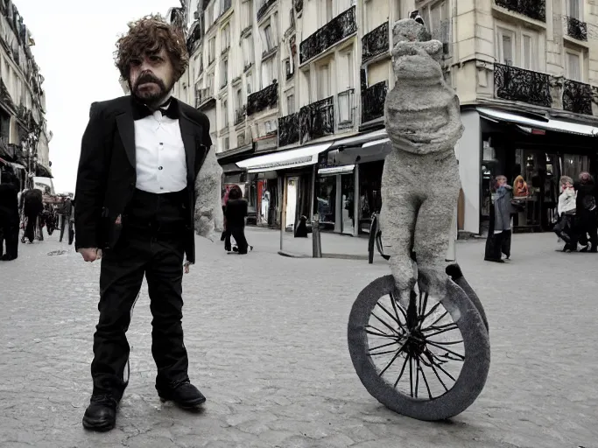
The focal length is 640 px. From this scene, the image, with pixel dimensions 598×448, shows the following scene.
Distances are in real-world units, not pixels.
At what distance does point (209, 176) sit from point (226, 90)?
3454 centimetres

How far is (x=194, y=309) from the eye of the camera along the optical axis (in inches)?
243

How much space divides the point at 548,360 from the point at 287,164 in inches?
545

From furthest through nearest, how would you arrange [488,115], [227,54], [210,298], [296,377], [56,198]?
[227,54], [56,198], [488,115], [210,298], [296,377]

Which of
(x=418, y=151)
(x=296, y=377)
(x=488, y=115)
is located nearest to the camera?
(x=418, y=151)

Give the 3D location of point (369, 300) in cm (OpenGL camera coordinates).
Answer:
(34, -38, -317)

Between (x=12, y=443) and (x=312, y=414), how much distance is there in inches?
51.1

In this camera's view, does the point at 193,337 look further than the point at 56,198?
No

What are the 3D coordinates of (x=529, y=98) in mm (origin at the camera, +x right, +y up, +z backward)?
(6671, 3642, -18751)

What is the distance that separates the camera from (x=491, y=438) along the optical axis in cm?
273

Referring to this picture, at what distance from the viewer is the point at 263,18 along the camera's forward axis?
3061 cm

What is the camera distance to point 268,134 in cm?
2993

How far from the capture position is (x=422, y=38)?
3023 mm

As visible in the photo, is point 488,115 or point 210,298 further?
point 488,115

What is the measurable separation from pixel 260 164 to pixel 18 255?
7239mm

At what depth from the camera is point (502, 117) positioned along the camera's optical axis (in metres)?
16.6

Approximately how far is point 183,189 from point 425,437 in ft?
5.19

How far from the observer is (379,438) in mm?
2708

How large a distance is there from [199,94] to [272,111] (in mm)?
15198

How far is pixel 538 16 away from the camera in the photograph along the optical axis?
19.3 meters

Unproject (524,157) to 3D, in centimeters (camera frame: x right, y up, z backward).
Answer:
(656, 195, -1880)

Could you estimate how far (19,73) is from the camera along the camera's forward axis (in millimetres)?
40957

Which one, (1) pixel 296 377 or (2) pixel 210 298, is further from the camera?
(2) pixel 210 298
